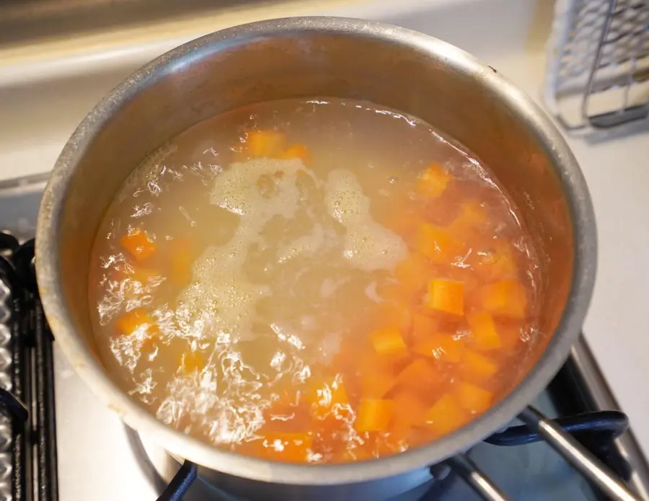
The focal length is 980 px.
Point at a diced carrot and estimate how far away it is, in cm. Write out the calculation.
Location: (440, 347)
Edges: (414, 344), (464, 350)
Size in pixels = sqrt((464 - 414)**2 + (350 - 344)**2) = 50 px
Actual size ~ 1.9 cm
Distance from the camera = focal length * actual size / size in pixels = 980 * 1.9 / 50 = 37.2 cm
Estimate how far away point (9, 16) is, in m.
0.420
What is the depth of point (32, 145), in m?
0.446
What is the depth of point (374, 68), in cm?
39.8
